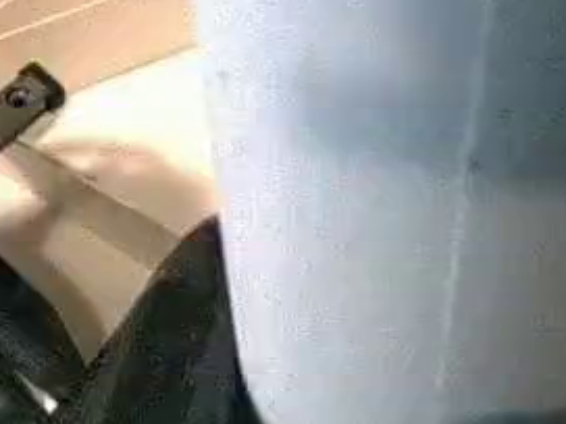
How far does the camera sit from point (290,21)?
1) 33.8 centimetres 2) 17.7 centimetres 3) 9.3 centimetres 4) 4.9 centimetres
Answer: 4)
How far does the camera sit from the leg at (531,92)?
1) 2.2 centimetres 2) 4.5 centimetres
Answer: 2)
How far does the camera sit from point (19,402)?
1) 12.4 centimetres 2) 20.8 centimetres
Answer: 2)
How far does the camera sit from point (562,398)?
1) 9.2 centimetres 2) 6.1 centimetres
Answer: 2)
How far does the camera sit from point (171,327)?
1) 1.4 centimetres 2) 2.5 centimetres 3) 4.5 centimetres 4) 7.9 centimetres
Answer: 4)
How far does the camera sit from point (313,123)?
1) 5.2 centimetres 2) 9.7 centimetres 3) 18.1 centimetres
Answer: 1)
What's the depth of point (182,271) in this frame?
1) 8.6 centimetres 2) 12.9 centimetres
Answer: 1)
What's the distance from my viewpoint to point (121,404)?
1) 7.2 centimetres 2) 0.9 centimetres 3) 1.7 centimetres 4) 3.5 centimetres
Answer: 1)
